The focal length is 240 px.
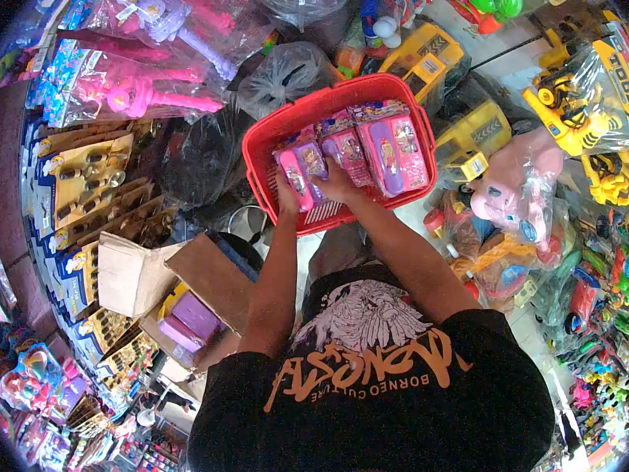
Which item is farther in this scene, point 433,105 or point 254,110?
point 433,105

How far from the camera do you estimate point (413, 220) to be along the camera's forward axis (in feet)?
4.23

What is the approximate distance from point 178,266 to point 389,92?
2.008 feet

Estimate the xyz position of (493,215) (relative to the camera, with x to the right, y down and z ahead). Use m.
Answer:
(0.706, -0.084, 0.767)

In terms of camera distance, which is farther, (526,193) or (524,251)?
(524,251)

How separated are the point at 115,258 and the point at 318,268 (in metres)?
0.57

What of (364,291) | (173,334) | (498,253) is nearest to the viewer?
(364,291)

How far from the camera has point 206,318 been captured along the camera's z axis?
2.621ft

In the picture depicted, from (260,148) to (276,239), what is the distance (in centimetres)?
21.4

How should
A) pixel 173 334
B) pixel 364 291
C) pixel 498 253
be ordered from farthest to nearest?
pixel 498 253 > pixel 173 334 > pixel 364 291

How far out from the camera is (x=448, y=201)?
1082mm

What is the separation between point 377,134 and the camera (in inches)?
17.14

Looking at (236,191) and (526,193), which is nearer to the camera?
(526,193)

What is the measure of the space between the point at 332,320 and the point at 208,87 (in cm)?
55.7

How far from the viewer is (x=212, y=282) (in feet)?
1.74

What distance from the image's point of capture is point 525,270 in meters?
0.81

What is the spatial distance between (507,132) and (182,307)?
1.47 meters

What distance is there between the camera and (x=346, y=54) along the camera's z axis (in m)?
0.78

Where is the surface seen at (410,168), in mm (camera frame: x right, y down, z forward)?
(197, -140, 459)

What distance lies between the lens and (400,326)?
10.93 inches

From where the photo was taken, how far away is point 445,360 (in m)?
0.19

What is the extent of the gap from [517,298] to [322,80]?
4.995ft

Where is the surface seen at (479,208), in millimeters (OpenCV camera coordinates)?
(662, -112, 808)
